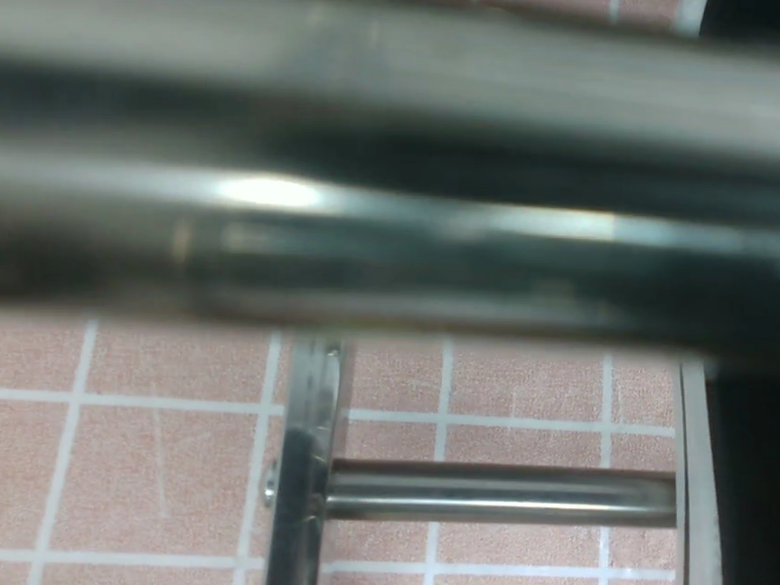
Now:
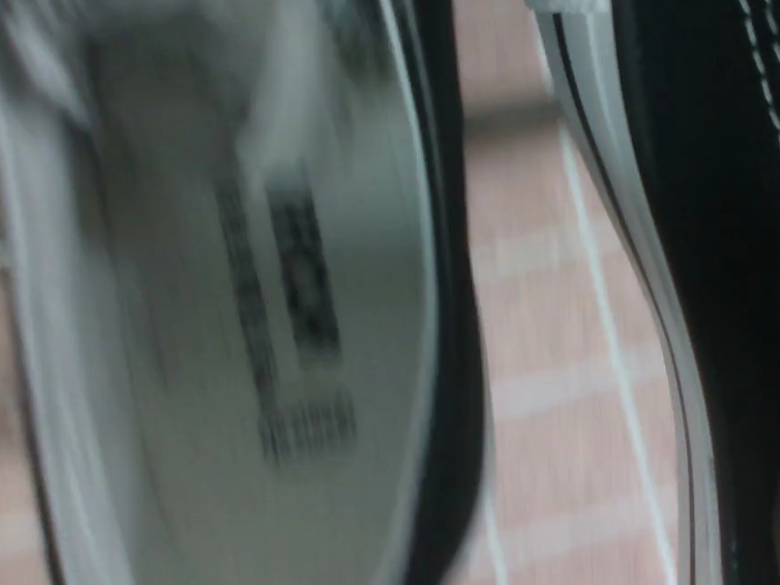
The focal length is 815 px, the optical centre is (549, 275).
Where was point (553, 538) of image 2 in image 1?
out of view
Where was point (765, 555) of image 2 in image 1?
on the gripper
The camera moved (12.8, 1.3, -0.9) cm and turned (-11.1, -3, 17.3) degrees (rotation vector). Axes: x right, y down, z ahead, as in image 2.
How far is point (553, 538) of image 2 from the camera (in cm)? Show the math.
Match in image 1: out of view, so can't triangulate
Depth ≈ 24.2 cm
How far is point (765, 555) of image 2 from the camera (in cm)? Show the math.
Match in image 1: it moves with the camera, so can't triangulate
Depth ≈ 11.0 cm
